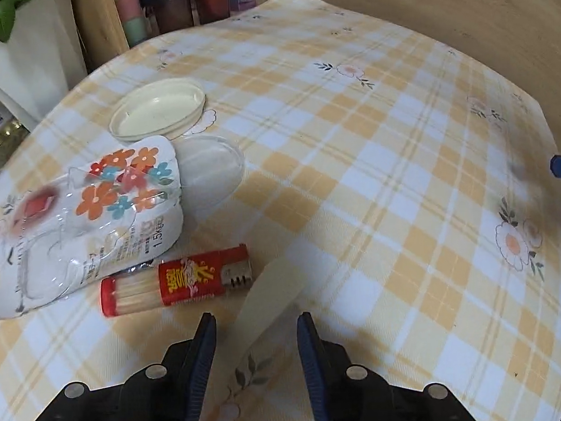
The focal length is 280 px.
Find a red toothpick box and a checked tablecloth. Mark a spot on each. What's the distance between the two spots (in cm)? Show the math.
Red toothpick box: pixel (184, 284), depth ≈ 13.3 cm
Checked tablecloth: pixel (393, 173), depth ≈ 17.4 cm
Difference across the image ≈ 14.9 cm
Depth difference = 17.4 − 13.3 = 4.1 cm
Straight-line distance = √(difference across the image² + depth difference²) = √(14.9² + 4.1²) = 15.5 cm
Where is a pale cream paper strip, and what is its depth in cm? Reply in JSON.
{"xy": [256, 305], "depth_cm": 13.7}
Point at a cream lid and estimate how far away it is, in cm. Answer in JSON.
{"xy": [156, 109], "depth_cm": 22.5}
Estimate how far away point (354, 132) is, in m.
0.195
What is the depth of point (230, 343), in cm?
12.8
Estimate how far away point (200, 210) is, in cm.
16.6
